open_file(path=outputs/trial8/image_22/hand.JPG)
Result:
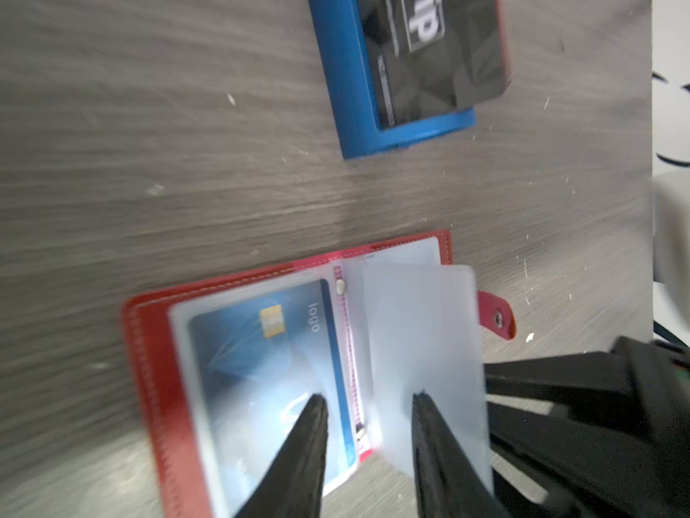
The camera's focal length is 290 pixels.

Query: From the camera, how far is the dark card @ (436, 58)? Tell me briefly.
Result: Somewhere near 11.2 cm.
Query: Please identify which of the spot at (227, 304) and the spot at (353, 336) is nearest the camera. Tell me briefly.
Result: The spot at (227, 304) is nearer the lens.
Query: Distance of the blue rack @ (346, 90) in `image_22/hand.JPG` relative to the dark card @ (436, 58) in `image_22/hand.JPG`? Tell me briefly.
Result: Best guess: 3.9 cm.
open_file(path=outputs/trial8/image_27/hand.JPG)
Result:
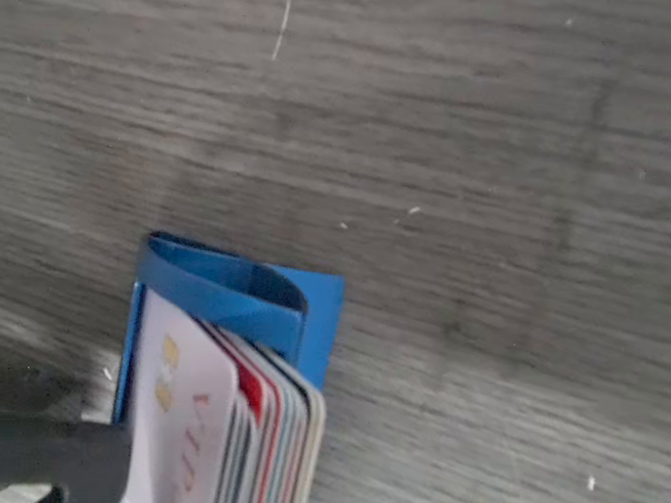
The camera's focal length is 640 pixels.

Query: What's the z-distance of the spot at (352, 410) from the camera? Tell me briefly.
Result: 14.2 cm.
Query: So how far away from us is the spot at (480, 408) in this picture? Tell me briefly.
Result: Its depth is about 13.9 cm.
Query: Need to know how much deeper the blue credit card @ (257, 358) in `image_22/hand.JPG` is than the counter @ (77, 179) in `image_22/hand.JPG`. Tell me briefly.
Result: That's about 2.9 cm.
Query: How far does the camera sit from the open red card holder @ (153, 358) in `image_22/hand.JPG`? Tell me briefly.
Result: Around 10.7 cm.
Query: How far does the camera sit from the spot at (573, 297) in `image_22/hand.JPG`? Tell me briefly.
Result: The depth is 28.1 cm.
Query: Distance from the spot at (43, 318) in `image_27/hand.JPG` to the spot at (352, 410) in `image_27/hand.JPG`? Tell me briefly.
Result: Around 7.9 cm, point to point.
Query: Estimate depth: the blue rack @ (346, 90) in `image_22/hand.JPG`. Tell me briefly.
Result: Estimated at 12.6 cm.
